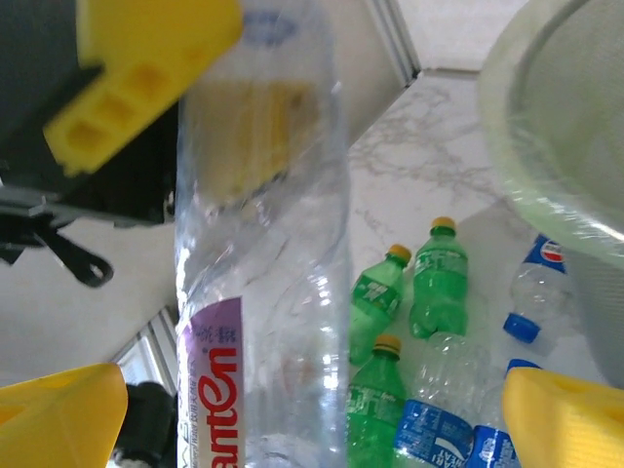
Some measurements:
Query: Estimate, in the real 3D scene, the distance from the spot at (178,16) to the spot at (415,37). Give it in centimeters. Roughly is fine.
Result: 81
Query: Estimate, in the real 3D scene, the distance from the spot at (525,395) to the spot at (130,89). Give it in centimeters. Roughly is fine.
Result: 12
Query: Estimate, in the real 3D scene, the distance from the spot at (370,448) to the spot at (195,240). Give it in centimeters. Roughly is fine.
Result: 33
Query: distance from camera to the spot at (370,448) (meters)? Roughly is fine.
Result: 0.37
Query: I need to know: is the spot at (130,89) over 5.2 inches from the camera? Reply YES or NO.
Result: NO
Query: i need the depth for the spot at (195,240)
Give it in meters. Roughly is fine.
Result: 0.12
